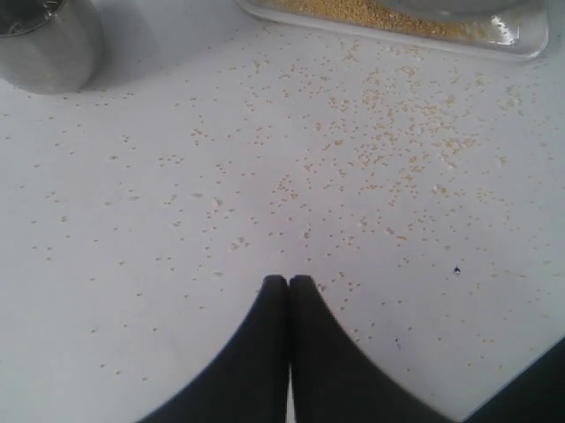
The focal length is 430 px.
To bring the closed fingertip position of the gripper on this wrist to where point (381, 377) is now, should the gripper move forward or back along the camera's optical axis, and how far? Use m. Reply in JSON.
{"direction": "back", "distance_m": 0.048}

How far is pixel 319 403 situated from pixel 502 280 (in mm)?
279

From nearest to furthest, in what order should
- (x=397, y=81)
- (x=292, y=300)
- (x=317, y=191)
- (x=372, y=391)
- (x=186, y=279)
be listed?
(x=372, y=391) → (x=292, y=300) → (x=186, y=279) → (x=317, y=191) → (x=397, y=81)

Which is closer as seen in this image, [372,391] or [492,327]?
[372,391]

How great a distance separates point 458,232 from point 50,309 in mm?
270

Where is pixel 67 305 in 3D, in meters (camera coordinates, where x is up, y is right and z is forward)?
(-0.069, -0.129, 0.266)

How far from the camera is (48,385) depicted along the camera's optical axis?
25.1 centimetres

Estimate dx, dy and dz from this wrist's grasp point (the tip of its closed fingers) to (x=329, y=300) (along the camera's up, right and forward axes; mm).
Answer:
(-38, 30, 163)

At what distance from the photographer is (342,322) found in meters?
0.28

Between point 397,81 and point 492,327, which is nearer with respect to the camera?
point 492,327

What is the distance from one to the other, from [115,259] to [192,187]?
0.07m

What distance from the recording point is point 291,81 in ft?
1.08

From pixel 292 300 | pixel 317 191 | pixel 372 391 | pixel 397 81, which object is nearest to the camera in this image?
pixel 372 391

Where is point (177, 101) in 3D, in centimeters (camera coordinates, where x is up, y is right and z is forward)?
(6.5, -7.5, 31.3)

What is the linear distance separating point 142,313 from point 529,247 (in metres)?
0.27

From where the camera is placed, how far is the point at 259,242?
0.29 metres

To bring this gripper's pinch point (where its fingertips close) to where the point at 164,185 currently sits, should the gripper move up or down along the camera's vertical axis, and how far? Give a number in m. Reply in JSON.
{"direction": "up", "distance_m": 0.036}

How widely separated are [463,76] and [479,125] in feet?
0.14

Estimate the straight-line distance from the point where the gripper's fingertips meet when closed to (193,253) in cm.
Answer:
17.4

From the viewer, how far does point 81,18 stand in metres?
0.26

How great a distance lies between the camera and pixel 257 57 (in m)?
0.33

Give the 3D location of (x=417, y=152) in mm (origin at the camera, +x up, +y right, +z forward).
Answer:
(30, 101, 324)

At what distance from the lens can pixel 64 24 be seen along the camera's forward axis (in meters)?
0.25

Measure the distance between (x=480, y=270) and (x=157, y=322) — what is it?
21.6 cm

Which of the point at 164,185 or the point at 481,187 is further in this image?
the point at 481,187

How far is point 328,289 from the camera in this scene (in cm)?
28.5

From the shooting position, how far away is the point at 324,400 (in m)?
0.06
